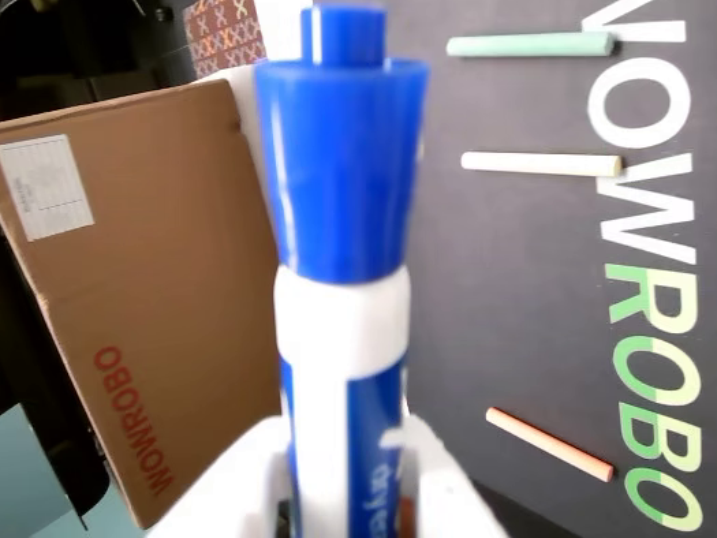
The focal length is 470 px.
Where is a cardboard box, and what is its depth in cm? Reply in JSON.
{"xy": [120, 291], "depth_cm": 44.3}
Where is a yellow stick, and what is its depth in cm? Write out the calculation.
Position in the image: (541, 164)
Opposite edges: (460, 159), (621, 167)
Span in the image = √((621 - 460)² + (167 - 159)²) = 161 px
Real span ≈ 8.5 cm
Distance = focal length × real span / span in the image = 470 × 8.5 / 161 = 24.8 cm
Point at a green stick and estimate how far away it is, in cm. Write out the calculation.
Position in the image: (530, 44)
Opposite edges: (447, 46), (615, 44)
Span in the image = √((615 - 447)² + (46 - 44)²) = 168 px
Real span ≈ 8.5 cm
Distance = focal length × real span / span in the image = 470 × 8.5 / 168 = 23.8 cm
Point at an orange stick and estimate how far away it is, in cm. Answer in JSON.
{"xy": [549, 445], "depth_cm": 30.1}
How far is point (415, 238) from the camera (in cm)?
33.7
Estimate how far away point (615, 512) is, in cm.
29.0
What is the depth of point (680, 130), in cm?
19.7
